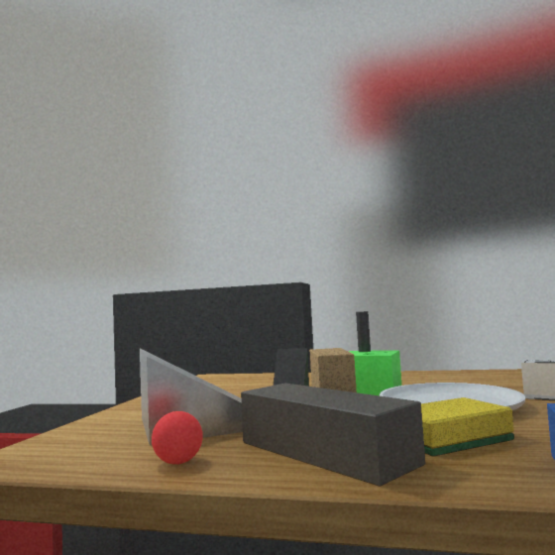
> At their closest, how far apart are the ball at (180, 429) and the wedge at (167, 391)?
approx. 1.8 inches
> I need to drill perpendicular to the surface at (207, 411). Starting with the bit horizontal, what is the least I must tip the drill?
approx. 0 deg
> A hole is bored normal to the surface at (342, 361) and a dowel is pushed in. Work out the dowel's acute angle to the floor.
approx. 0 deg
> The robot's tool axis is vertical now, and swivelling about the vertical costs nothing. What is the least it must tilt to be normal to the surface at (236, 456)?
approx. 0 deg
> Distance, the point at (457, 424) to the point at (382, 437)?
approx. 3.9 inches
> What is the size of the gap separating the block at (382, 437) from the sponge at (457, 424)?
approx. 0.8 inches
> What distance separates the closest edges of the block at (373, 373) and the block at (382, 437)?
approx. 7.6 inches
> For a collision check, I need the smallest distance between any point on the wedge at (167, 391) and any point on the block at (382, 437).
approx. 0.8 inches
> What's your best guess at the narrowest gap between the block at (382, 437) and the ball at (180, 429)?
approx. 1.9 inches
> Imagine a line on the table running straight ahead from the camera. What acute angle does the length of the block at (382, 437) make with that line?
approx. 41 deg
